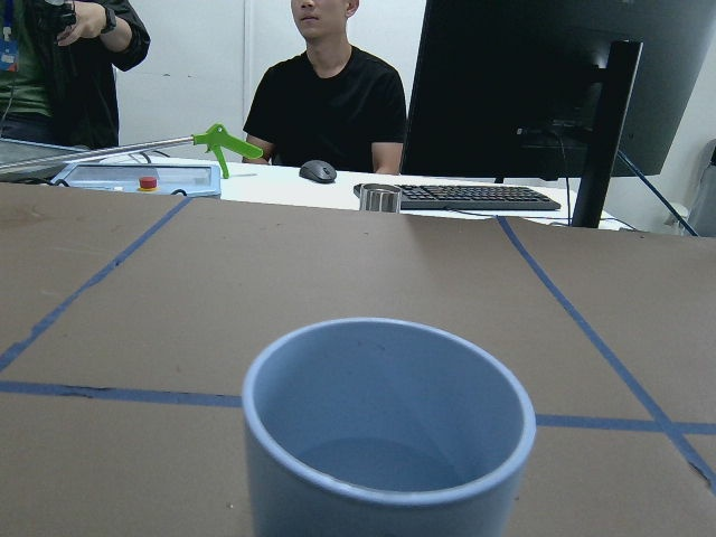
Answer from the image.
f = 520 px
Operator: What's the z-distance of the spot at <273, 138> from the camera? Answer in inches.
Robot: 62.1 inches
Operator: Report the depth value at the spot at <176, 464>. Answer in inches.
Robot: 9.8 inches
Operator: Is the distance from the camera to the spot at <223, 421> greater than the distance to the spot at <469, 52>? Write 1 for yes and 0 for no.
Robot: 0
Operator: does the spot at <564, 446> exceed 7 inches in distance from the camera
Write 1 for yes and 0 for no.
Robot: 1
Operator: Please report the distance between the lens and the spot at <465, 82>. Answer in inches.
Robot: 27.2 inches
